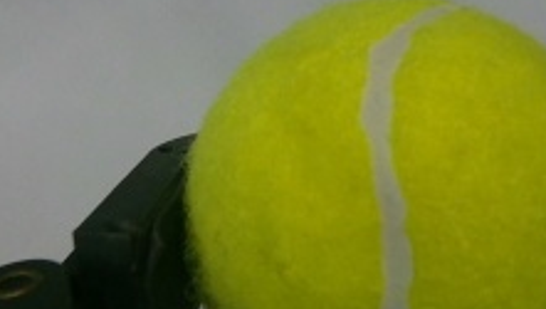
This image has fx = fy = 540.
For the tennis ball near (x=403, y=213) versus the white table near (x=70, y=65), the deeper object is the white table.
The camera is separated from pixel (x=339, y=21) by 72 mm.
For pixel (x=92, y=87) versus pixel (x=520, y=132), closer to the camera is pixel (x=520, y=132).
